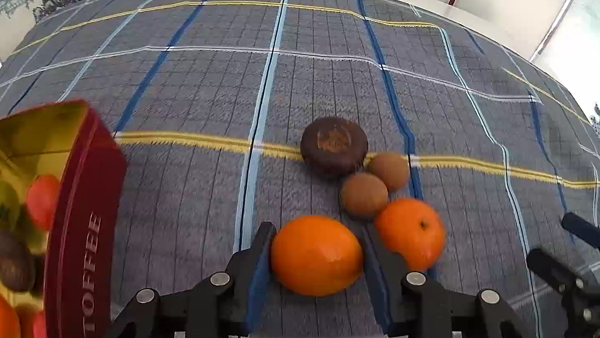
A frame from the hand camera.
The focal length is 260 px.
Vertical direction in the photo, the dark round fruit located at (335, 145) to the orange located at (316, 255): down.
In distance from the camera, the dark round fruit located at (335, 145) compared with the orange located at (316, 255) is farther.
